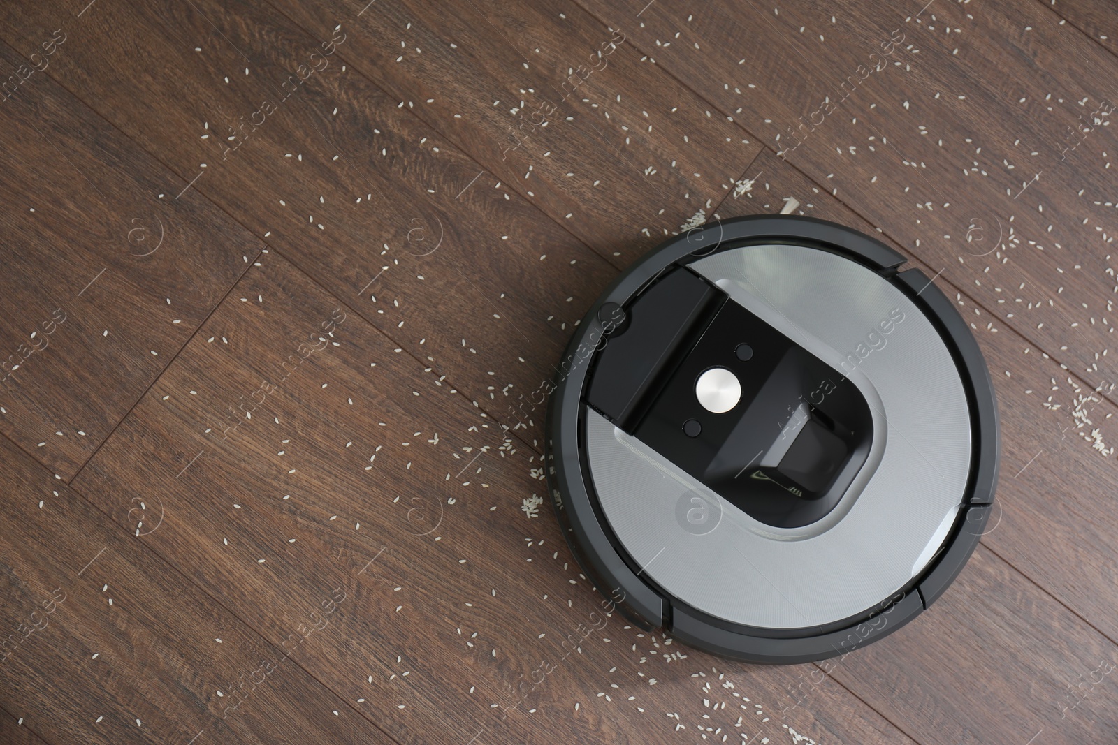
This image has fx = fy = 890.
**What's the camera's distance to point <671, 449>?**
68.5 cm

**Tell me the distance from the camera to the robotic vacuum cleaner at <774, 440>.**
67.2 cm

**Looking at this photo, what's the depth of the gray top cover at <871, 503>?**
70.4 cm

